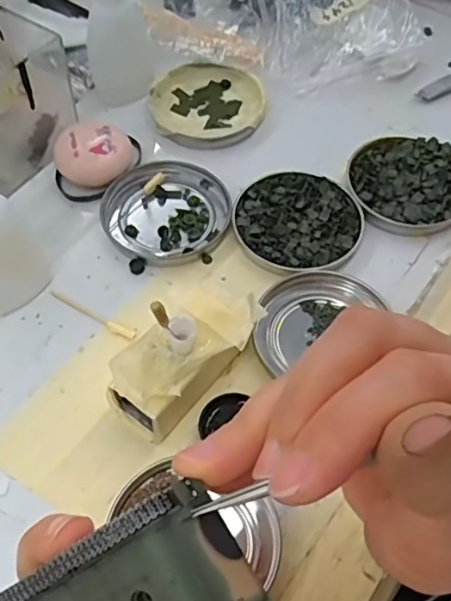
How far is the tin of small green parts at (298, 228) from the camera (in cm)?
35.6
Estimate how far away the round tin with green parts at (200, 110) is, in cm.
40.8
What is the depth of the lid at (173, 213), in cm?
36.1
